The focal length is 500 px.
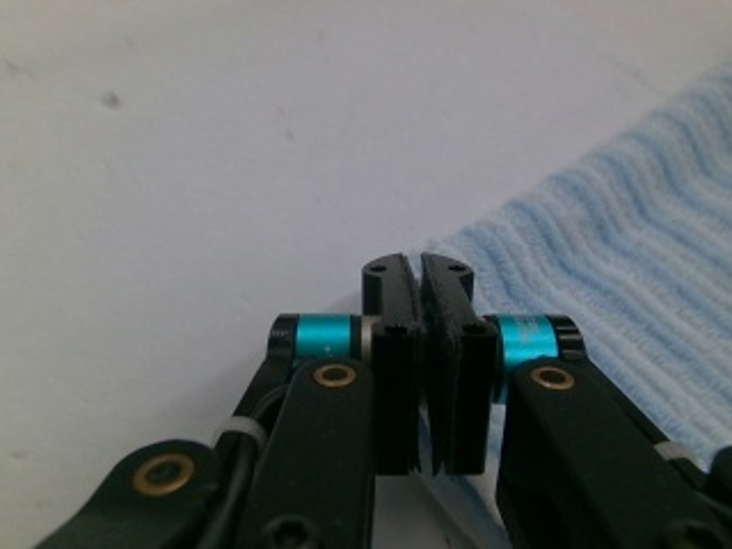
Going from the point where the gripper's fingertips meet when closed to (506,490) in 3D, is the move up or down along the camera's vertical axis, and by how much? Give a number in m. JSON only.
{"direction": "down", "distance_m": 0.026}

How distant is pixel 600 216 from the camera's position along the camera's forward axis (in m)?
0.156

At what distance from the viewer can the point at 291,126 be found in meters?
0.167

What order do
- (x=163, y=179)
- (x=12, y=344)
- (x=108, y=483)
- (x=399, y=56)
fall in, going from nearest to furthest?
(x=108, y=483) < (x=12, y=344) < (x=163, y=179) < (x=399, y=56)

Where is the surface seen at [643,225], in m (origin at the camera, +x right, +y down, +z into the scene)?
(0.091, -0.016, 0.162)

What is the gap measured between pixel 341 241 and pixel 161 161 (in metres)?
0.061

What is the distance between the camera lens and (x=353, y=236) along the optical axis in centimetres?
14.3

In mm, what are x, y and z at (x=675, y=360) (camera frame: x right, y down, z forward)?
(74, 20, 117)

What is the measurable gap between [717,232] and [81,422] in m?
0.191

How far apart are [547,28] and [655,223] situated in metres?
0.121

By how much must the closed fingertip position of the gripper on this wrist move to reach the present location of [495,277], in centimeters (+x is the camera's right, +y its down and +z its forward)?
(2.5, -0.7, 1.8)

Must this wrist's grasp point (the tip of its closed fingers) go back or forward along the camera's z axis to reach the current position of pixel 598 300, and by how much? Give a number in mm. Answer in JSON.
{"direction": "forward", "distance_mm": 18}

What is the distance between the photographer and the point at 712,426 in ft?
0.337

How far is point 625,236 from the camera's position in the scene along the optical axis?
6.18 inches

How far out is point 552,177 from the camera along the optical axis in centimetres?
16.7

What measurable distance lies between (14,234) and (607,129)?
0.201 meters

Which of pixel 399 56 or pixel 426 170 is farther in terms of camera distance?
pixel 399 56

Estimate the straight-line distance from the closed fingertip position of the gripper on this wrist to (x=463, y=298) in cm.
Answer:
2.8

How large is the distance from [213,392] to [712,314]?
0.130 m

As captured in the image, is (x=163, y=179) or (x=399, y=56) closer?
(x=163, y=179)

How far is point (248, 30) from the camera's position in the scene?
0.197m

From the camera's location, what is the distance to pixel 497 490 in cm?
7.9

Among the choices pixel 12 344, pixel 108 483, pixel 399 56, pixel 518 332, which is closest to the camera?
pixel 108 483

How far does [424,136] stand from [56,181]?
0.116m

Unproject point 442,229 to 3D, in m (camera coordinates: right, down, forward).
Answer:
(0.023, -0.013, 0.147)

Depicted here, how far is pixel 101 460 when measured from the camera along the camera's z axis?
0.328 ft

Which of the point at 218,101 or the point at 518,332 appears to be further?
the point at 218,101
